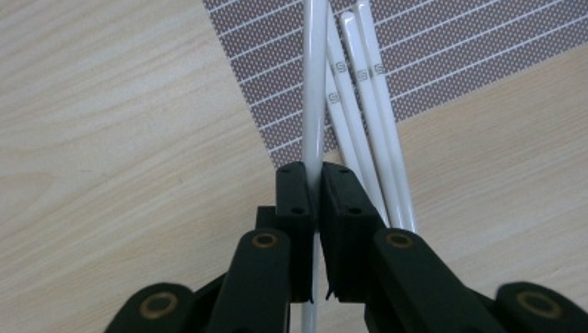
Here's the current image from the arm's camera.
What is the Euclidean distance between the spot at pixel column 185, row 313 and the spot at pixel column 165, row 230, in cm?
12.8 centimetres
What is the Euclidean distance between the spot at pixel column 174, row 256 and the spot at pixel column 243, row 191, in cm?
5.3 centimetres
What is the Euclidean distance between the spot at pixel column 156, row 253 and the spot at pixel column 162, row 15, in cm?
12.5 centimetres
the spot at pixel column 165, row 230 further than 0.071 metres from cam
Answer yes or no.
yes
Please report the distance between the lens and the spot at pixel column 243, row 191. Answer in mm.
170 millimetres
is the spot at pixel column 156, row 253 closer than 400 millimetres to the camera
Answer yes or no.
yes
